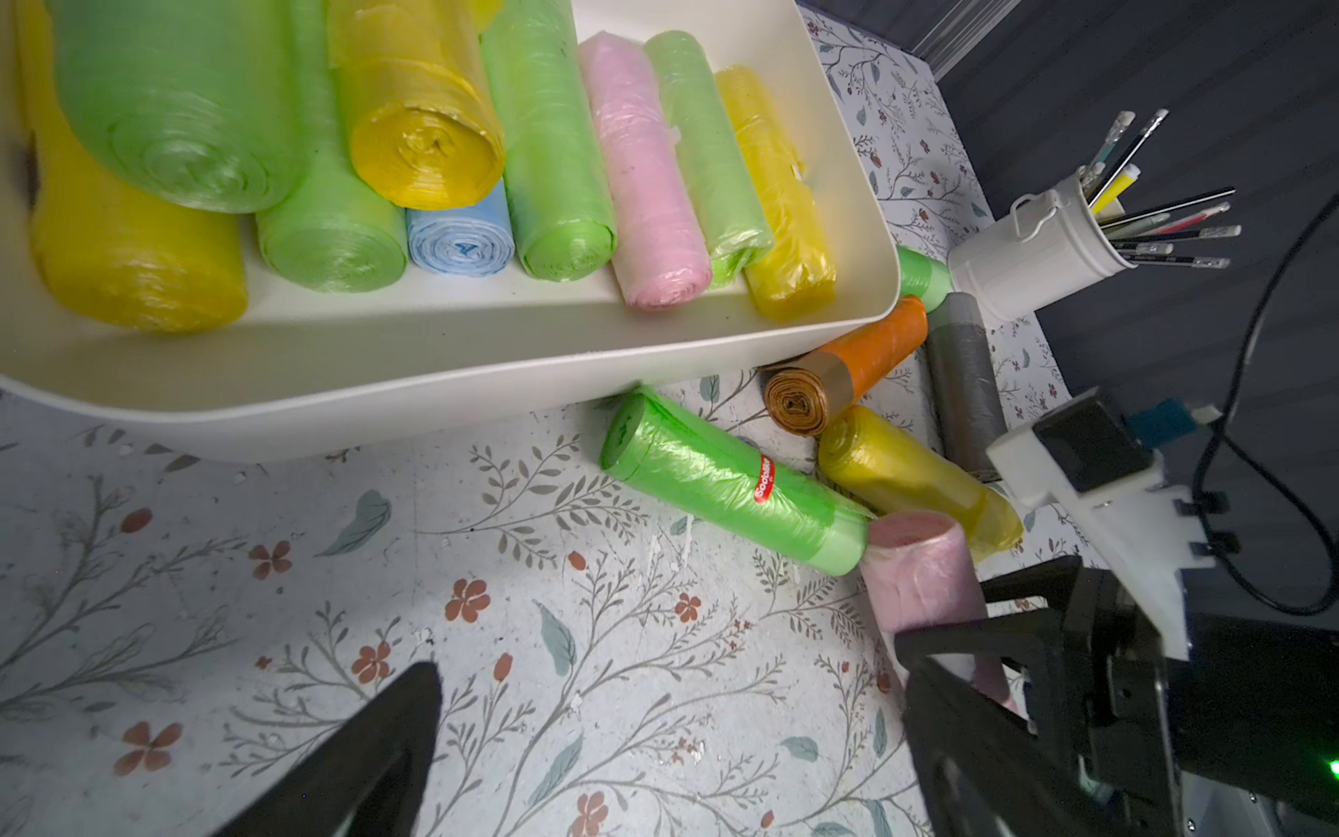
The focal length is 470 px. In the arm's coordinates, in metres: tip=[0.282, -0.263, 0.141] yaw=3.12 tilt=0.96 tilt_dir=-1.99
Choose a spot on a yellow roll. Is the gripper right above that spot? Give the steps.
Yellow roll: pixel (905, 470)
Spot straight below the gripper: (524, 653)
Gap right in the image ≈ 0.205 m
Gap up in the image ≈ 0.090 m
Image right, in the arm's axes = (cos(yaw), sin(yaw)) = (cos(3.12), sin(3.12)) = (-1.000, 0.022)
Image up, in the arm's axes = (-sin(yaw), cos(yaw)) = (-0.022, -1.000)
Move = gap right × image right + gap up × image up = 0.205 × (-1.000, 0.022) + 0.090 × (-0.022, -1.000) = (-0.207, -0.085) m
Goal = tip + move = (0.282, -0.263) + (-0.207, -0.085) = (0.075, -0.348) m
Length of the move = √((-0.207)² + (-0.085)²) = 0.224 m
Lined up (within 0.02 m)? 0.224 ≥ 0.02, so no
